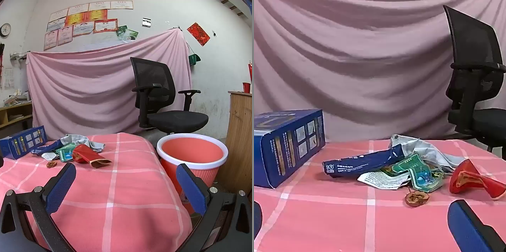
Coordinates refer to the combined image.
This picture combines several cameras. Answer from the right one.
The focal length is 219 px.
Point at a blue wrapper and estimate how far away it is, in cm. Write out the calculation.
Pixel: (363, 163)
Opposite edges: (325, 173), (405, 155)
Size in the image = √((405 − 325)² + (173 − 155)²) = 82 px
Physical size ≈ 12.0 cm
Depth = focal length × physical size / size in the image = 219 × 12.0 / 82 = 32.0 cm
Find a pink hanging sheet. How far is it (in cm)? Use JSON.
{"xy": [369, 52], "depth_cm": 105.5}
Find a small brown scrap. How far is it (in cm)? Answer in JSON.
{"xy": [417, 197], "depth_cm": 24.3}
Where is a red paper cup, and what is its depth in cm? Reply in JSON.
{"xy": [472, 179], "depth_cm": 24.3}
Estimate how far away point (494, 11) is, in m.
0.952
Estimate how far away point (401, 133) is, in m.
1.181
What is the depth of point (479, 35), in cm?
88.9
